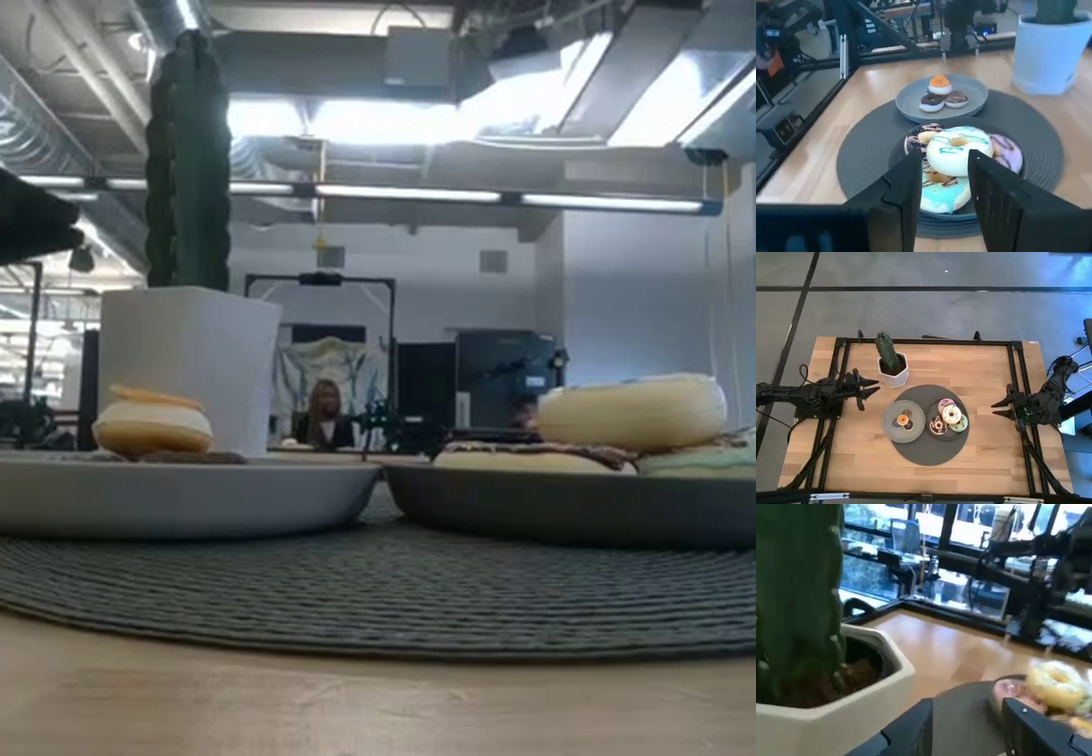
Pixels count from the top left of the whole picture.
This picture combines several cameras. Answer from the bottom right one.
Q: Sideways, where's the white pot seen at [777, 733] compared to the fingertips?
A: 7.9 centimetres left.
